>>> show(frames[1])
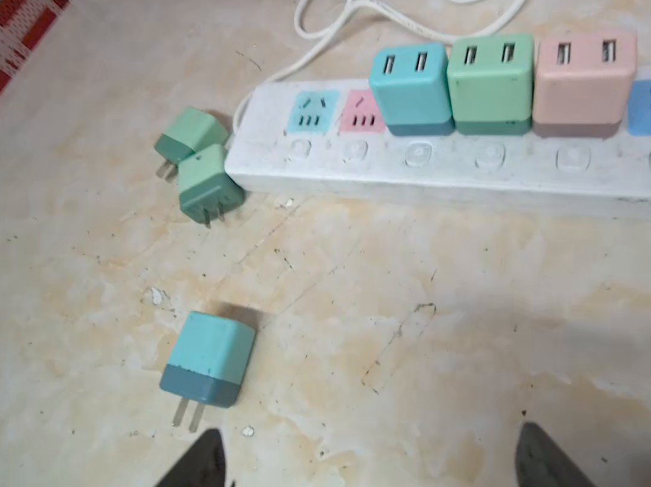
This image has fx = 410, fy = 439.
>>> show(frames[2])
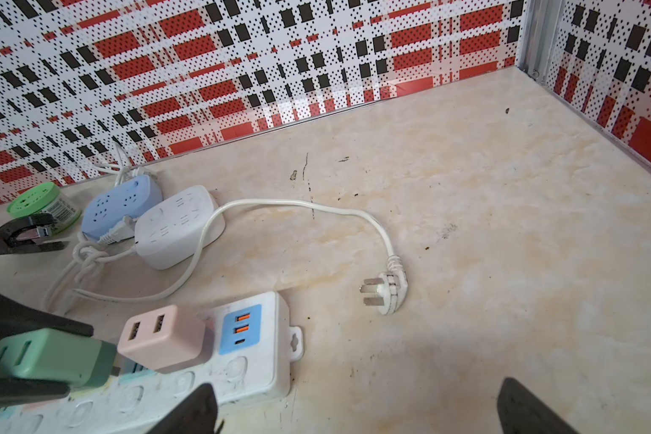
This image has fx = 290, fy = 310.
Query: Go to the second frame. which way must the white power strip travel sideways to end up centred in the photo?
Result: Right
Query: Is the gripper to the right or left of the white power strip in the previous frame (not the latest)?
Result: Left
